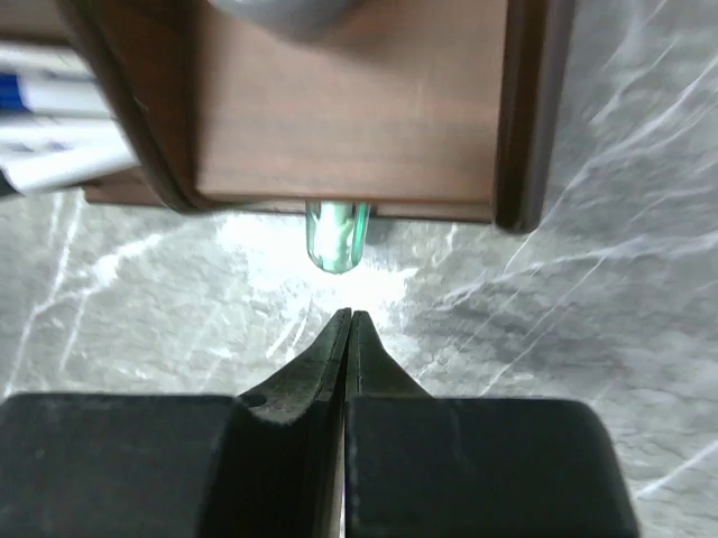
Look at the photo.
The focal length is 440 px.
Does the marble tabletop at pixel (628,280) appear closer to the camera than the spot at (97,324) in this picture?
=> yes
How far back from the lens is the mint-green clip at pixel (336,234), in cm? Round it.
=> approximately 16 centimetres
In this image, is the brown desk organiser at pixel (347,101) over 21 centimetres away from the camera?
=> no
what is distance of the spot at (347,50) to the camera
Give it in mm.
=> approximately 87 millimetres
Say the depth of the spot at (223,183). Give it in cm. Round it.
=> approximately 10 centimetres
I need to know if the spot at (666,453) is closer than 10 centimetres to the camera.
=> no
